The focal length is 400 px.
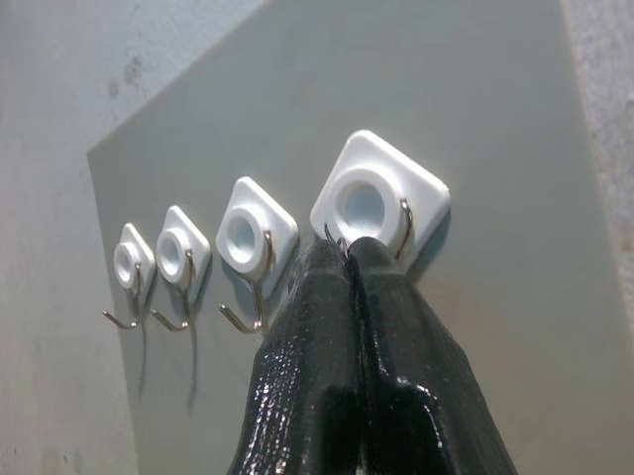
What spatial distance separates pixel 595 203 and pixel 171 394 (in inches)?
9.24

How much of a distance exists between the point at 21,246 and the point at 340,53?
51.9 centimetres

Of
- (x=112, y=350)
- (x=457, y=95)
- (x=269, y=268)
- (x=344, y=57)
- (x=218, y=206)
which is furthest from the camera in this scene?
(x=112, y=350)

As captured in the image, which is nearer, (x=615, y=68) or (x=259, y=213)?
(x=615, y=68)

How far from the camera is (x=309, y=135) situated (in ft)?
0.480

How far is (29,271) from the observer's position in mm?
471

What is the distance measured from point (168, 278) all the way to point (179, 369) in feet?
0.177

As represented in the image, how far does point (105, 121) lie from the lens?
0.293 metres

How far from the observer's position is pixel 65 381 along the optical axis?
39.5 centimetres

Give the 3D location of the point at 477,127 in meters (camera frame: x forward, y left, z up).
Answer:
(0.106, -0.043, 0.028)

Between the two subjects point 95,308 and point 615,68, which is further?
point 95,308

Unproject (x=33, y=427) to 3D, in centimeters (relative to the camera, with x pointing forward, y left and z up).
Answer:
(49.6, 35.4, -24.2)

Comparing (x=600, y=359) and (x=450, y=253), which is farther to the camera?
(x=450, y=253)

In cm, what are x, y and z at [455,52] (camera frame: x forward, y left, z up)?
(10.8, -3.7, 4.9)

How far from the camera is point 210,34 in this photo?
0.641ft

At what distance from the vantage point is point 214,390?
0.205 meters

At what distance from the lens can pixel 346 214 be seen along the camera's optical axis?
0.137 meters

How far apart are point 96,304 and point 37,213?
7.30 inches

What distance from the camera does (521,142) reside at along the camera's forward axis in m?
0.099

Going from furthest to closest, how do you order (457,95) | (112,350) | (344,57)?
(112,350), (344,57), (457,95)

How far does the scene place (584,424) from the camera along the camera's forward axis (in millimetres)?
95

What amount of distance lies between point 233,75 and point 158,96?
0.077 metres

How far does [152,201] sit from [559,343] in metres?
0.216
